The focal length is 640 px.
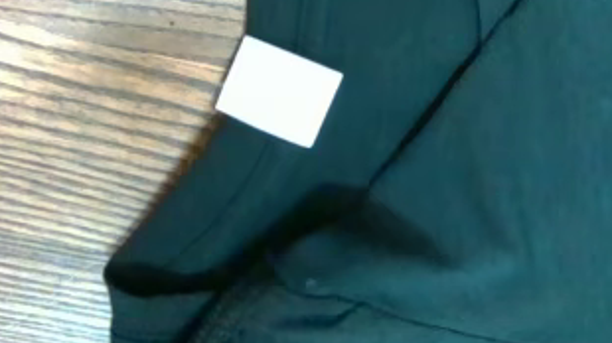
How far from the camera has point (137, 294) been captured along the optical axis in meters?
0.230

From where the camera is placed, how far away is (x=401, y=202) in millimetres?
225

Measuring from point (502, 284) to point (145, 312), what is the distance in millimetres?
129

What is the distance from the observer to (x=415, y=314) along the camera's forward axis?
0.768ft

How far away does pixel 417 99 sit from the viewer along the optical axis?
0.712 feet

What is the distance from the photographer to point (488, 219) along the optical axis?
0.226 meters

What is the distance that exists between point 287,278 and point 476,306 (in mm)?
72

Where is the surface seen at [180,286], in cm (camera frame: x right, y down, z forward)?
(-4.4, 4.1, 23.5)

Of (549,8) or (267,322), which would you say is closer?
(549,8)

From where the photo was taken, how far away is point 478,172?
222mm

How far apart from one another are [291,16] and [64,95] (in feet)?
0.260

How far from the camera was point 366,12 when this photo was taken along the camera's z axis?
0.689ft

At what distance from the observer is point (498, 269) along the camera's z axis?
230mm

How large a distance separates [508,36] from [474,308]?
100mm

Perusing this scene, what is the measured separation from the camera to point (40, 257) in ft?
0.778

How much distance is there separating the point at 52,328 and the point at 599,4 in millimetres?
226

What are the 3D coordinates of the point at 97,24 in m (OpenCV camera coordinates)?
(-0.066, -0.047, 0.213)

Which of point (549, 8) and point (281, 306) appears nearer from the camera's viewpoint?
point (549, 8)

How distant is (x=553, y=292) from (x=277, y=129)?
0.394 feet

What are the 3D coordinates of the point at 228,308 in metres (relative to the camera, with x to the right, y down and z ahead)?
(-0.027, 0.048, 0.230)
